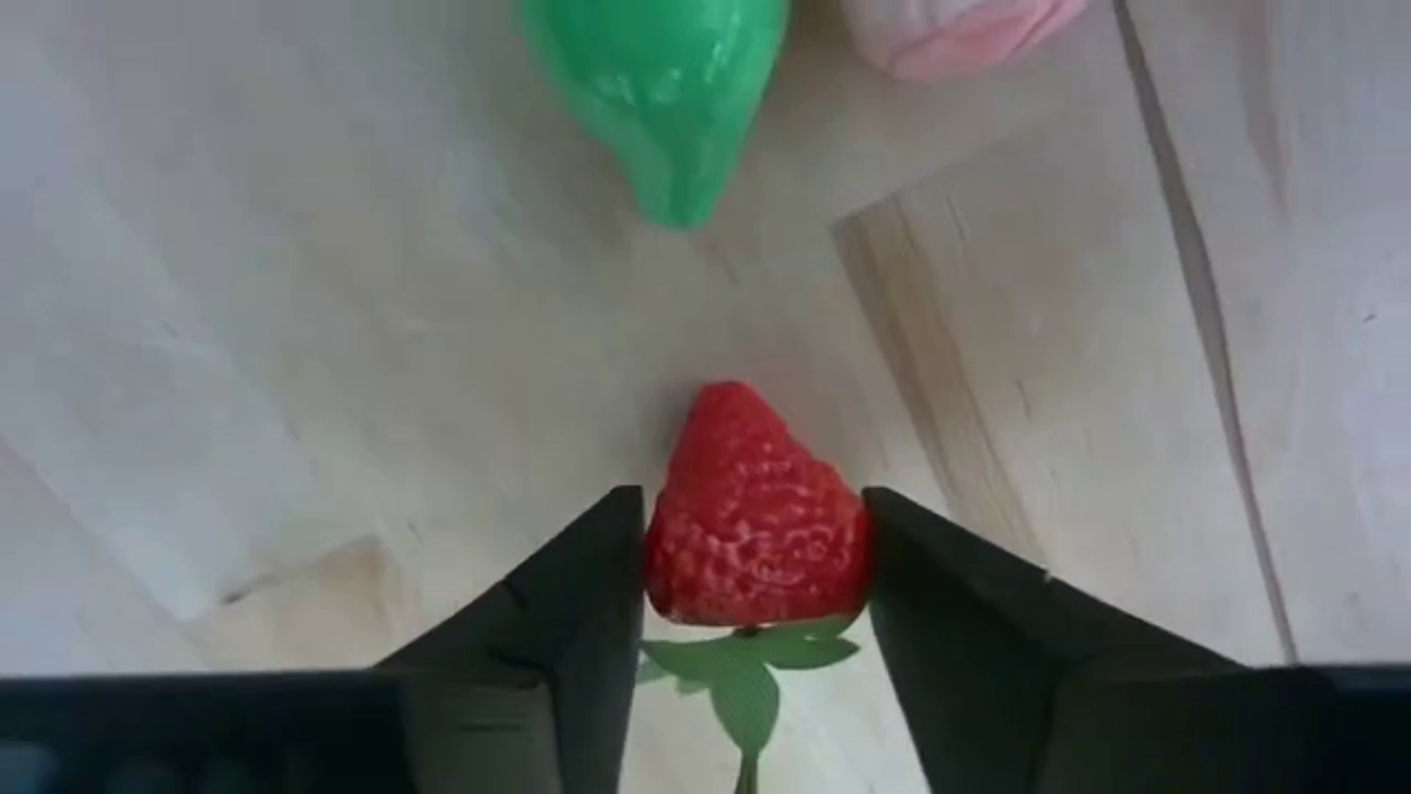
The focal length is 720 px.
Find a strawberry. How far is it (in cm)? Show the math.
Location: (757, 537)
Endpoints: (758, 398), (758, 623)
Apparent size = 623 - 398 = 225 px
Actual size ≈ 2.9 cm
Distance from the camera = focal length * actual size / apparent size = 720 * 2.9 / 225 = 9.3 cm
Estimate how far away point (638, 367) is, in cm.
10.0
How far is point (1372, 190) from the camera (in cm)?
9.5
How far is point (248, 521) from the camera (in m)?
0.108
